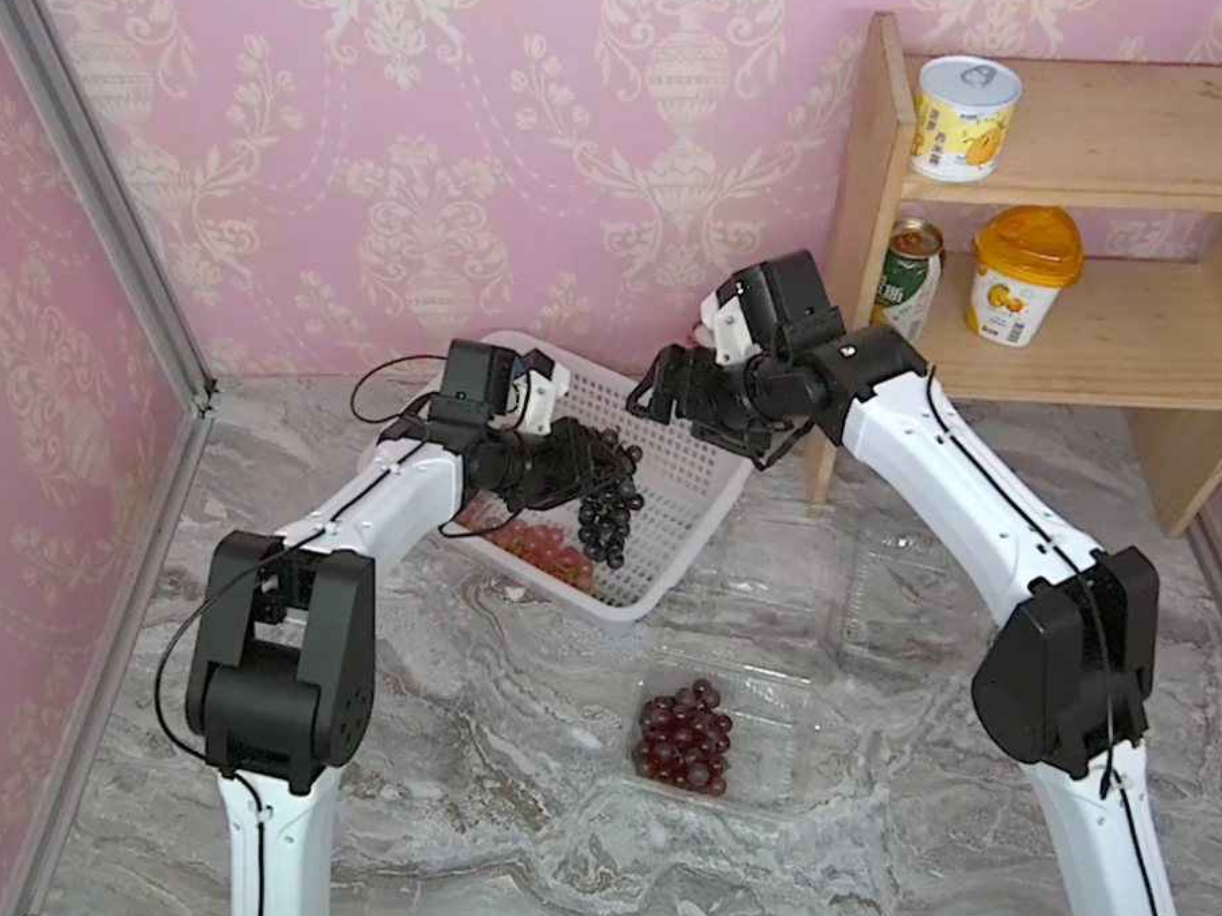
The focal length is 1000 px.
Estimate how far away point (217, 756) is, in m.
0.58
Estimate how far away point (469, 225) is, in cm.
109.0
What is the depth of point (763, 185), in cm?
104.7
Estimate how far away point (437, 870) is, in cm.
86.5
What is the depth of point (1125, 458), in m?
1.16
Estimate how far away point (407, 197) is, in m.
1.06
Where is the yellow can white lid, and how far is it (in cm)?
(963, 115), 73.2 cm
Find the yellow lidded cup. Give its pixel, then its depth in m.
(1024, 256), 0.896 m
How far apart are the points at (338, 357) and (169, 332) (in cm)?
19.3
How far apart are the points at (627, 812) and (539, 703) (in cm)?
13.6
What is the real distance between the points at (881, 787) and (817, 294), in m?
0.46
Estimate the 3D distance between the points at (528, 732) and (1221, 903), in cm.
61.5
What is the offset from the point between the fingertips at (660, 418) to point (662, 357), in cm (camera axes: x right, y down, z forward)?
-0.2, -4.6, -8.5
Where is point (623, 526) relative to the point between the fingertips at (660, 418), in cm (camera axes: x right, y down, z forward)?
-3.5, 10.3, 4.8
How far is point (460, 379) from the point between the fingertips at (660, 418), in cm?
20.3
